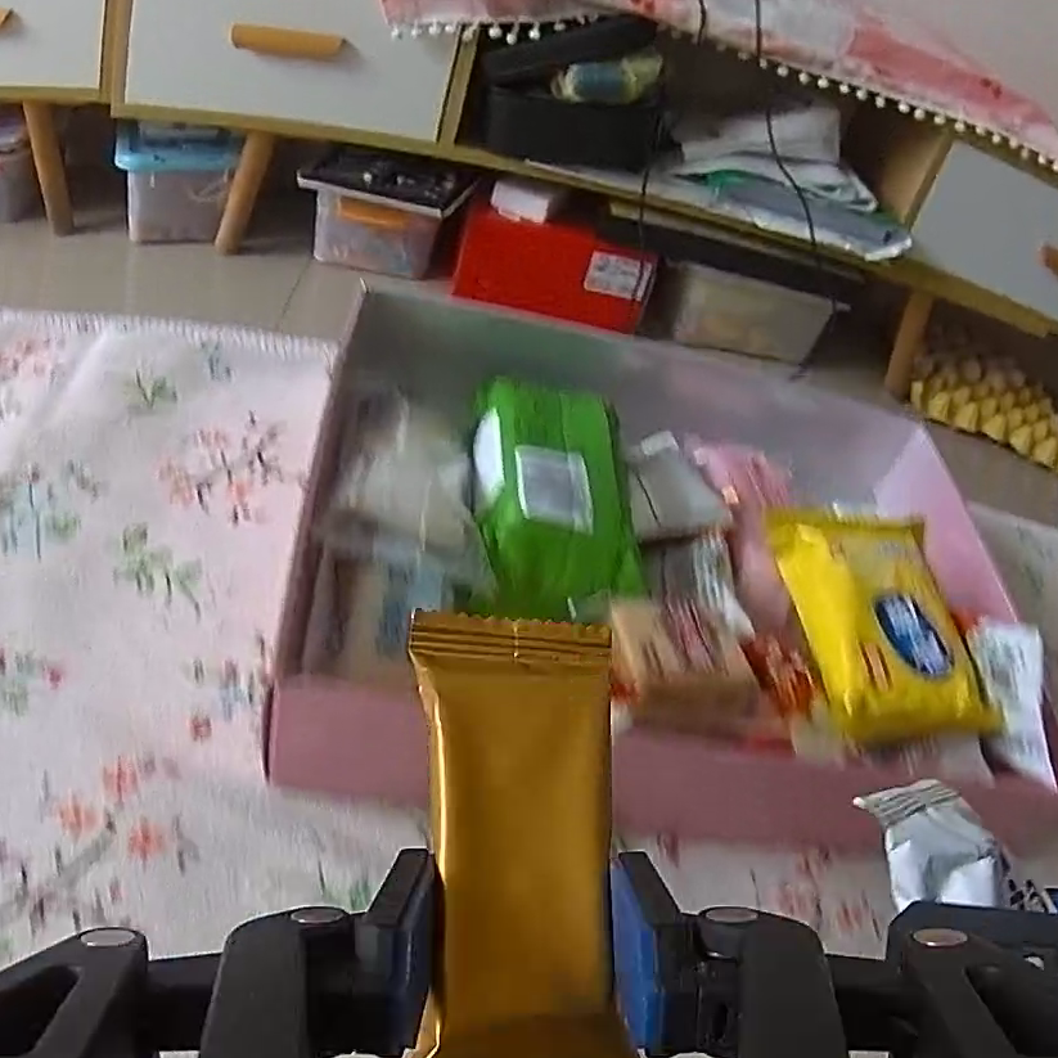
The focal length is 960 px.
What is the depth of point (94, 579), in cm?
27.7
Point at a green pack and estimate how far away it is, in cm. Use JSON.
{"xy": [546, 466], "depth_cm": 29.1}
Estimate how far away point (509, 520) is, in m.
0.28
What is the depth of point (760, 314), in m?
1.09
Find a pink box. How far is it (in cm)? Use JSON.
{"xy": [347, 739], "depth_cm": 23.0}
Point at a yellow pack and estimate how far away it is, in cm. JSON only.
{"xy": [890, 657], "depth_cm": 27.6}
